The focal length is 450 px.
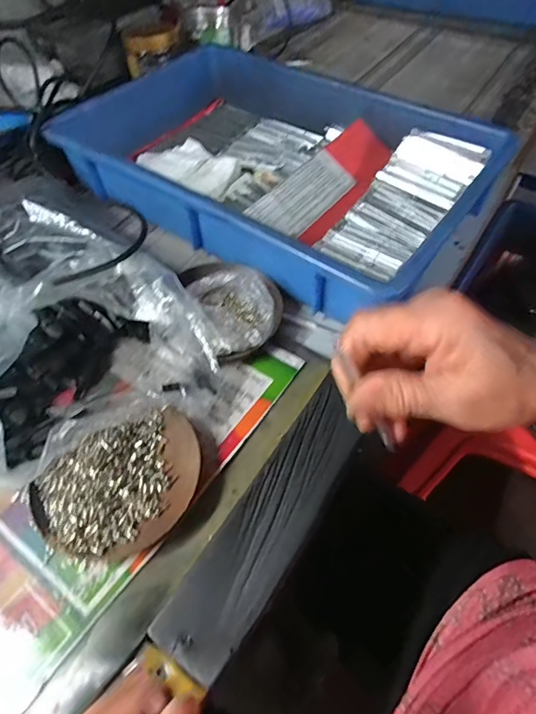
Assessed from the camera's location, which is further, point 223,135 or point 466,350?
point 223,135

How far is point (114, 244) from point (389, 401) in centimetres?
31.1

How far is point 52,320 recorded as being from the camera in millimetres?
390

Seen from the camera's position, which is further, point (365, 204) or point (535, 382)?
point (365, 204)

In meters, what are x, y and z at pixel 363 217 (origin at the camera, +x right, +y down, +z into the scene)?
(0.099, -0.145, 0.465)

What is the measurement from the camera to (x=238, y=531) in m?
0.297

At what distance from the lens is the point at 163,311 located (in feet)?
1.229

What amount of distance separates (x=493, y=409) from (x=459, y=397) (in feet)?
0.056

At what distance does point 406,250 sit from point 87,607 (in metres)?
0.391

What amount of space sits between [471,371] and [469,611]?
278 mm

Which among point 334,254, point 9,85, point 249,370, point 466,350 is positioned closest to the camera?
point 466,350

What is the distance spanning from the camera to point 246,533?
29.7 centimetres

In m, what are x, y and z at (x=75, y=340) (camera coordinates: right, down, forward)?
(-0.165, -0.014, 0.382)

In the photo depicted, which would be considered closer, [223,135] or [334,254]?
[334,254]

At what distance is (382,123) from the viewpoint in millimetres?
531

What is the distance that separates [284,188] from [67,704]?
44.7 centimetres

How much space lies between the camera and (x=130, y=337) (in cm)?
40.1

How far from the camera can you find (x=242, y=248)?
1.376 ft

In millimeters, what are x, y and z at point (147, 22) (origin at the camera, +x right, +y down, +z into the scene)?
(-175, -487, 650)

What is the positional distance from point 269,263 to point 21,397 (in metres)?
0.234

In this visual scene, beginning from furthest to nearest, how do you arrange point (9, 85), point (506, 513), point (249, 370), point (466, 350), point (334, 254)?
point (506, 513) → point (9, 85) → point (334, 254) → point (249, 370) → point (466, 350)

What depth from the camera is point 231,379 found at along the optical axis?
0.378 metres

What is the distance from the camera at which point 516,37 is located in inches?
33.01
